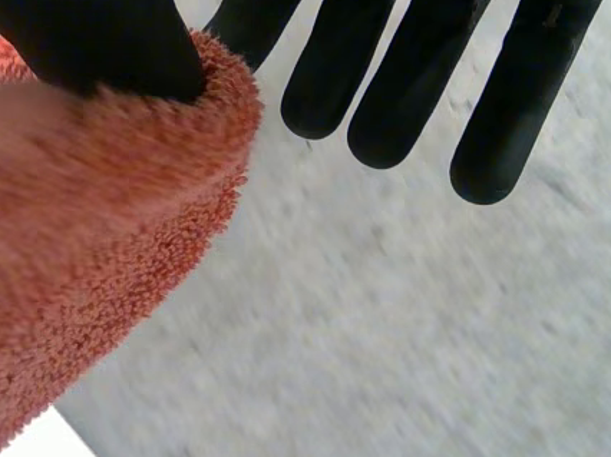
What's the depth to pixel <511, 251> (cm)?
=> 59.2 cm.
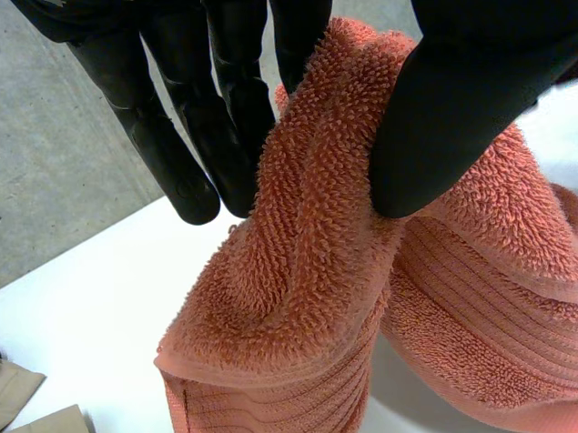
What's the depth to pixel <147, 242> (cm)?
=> 54.3 cm.
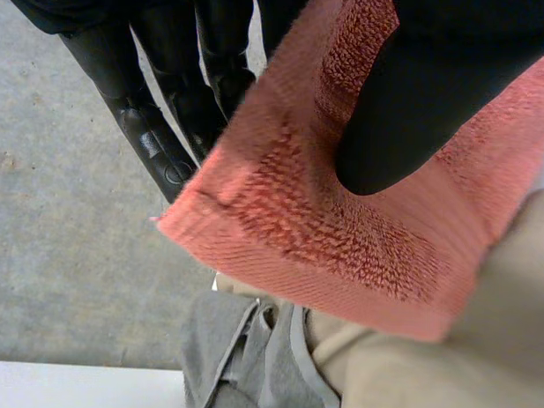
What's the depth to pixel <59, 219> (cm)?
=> 59.8 cm.
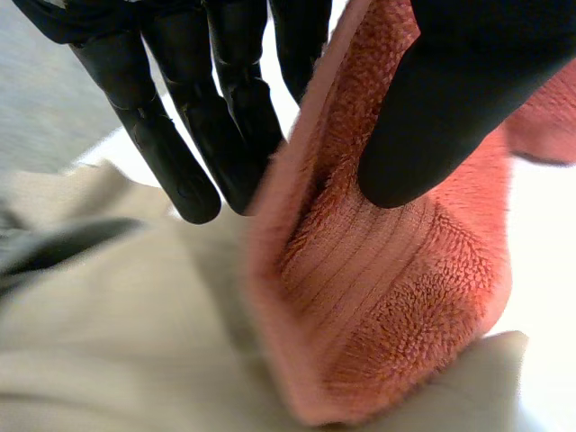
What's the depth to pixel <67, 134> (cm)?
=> 51.8 cm.
